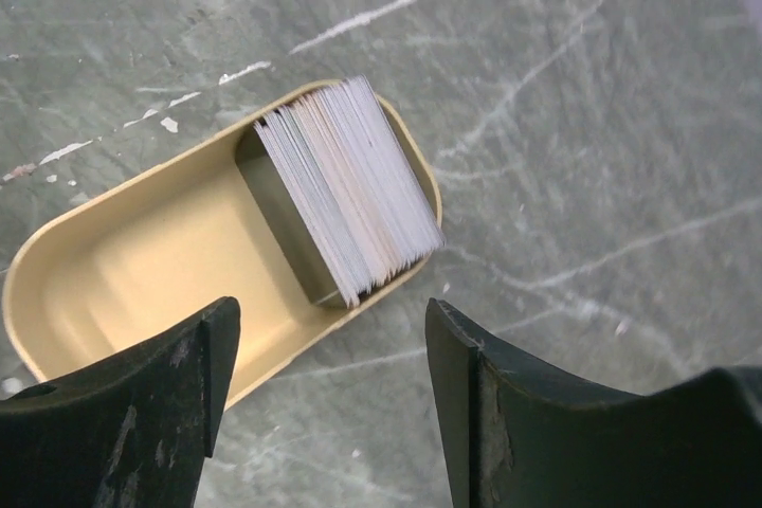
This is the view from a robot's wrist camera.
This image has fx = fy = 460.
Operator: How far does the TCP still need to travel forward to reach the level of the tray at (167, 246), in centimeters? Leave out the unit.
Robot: 6.8
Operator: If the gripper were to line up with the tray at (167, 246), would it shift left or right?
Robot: left
